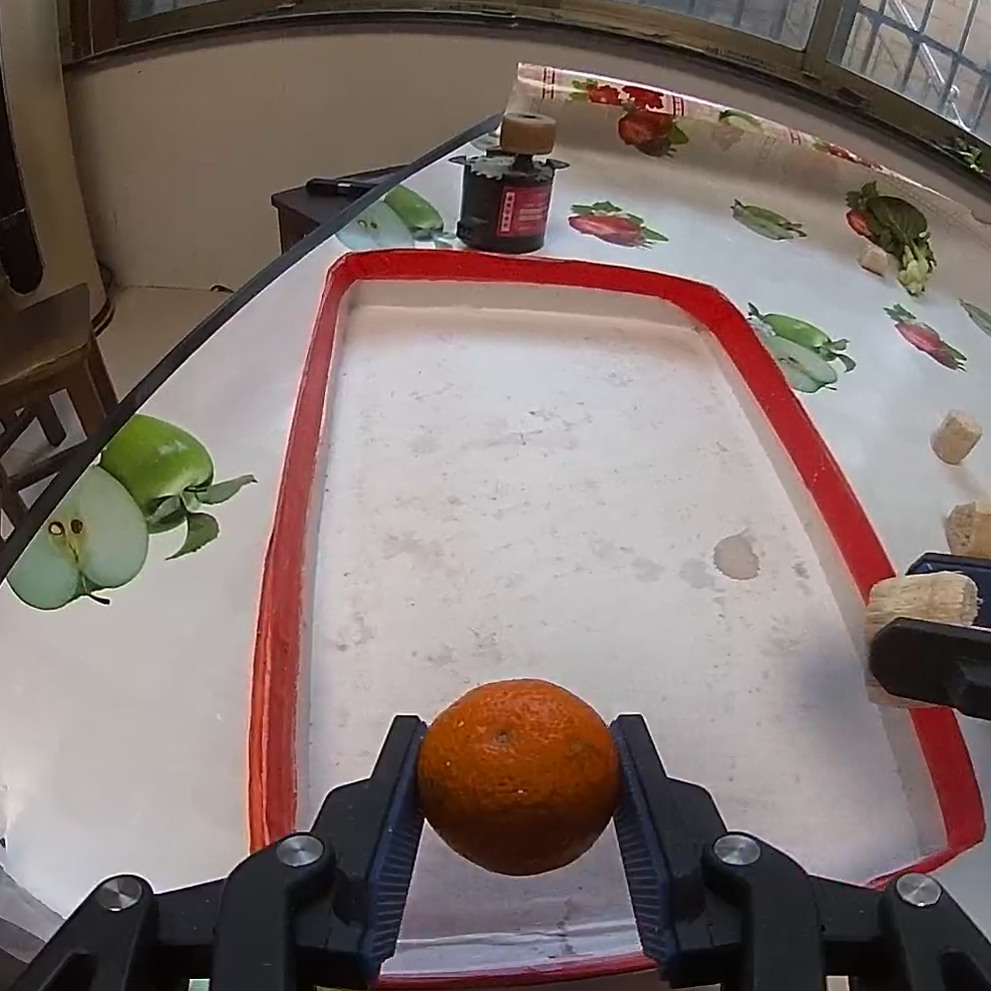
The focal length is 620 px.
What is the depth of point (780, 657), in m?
0.202
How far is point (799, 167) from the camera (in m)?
0.514
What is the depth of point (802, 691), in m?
0.195
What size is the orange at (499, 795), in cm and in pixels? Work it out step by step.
Real size ≈ 3.5 cm
Edges: (450, 845), (589, 706)
Size in the image = √((589 - 450)² + (845 - 706)²) = 197 px
